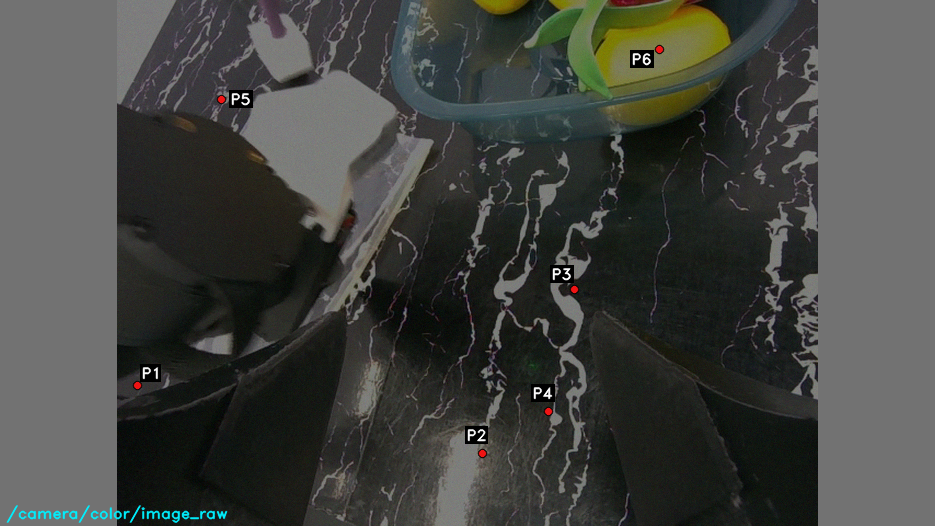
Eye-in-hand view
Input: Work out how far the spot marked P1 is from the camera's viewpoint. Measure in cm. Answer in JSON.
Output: {"result_cm": 41.6}
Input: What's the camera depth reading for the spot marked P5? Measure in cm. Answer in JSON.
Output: {"result_cm": 53.1}
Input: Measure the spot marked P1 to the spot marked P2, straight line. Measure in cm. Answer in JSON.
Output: {"result_cm": 36.4}
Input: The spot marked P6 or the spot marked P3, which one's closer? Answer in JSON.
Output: {"result": "spot marked P6"}
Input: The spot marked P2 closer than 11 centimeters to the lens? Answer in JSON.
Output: {"result": false}
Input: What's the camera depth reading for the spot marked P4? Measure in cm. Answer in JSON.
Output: {"result_cm": 26.6}
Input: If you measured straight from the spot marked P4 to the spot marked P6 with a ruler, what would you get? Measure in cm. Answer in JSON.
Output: {"result_cm": 22.1}
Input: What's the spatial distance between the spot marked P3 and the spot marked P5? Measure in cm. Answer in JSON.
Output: {"result_cm": 50.7}
